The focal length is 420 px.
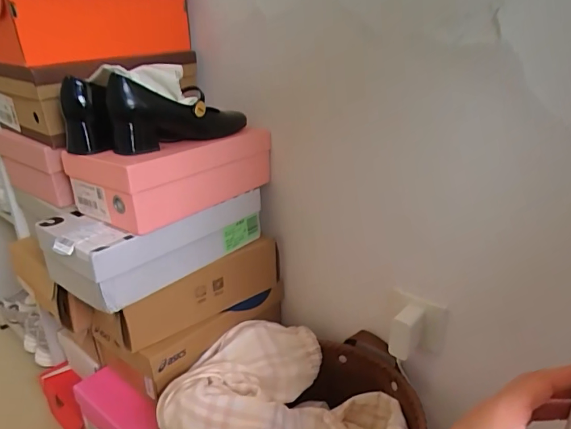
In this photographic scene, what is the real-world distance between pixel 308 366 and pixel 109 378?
0.363 meters

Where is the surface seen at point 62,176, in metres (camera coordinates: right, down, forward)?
(-0.355, -0.061, 0.677)

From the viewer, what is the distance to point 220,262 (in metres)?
0.730

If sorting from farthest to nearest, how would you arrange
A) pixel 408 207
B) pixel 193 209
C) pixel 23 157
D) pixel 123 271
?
pixel 408 207 → pixel 23 157 → pixel 193 209 → pixel 123 271

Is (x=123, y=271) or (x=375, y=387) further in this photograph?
(x=375, y=387)

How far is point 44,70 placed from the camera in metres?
0.622

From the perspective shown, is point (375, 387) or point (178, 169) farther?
point (375, 387)

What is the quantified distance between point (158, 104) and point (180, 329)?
358 mm

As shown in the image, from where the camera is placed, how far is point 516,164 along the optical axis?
76.3cm

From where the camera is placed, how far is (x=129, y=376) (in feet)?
2.680

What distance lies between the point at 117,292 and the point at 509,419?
0.480 m

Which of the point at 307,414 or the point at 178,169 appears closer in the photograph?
the point at 178,169

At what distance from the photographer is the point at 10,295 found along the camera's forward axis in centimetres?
121.1

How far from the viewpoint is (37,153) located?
2.258ft

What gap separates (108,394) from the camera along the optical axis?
2.469 ft

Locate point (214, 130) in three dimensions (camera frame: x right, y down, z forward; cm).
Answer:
(-11.9, -14.1, 70.9)

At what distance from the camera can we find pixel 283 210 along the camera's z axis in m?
0.850

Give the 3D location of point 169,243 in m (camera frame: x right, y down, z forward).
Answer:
(-0.172, 0.042, 0.629)

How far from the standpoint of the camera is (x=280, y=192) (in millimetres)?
843

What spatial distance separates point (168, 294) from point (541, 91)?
26.29 inches

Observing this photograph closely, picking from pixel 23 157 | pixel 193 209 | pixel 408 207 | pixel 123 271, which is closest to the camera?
pixel 123 271

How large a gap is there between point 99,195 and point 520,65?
642 millimetres

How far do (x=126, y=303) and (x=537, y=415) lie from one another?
0.494 m
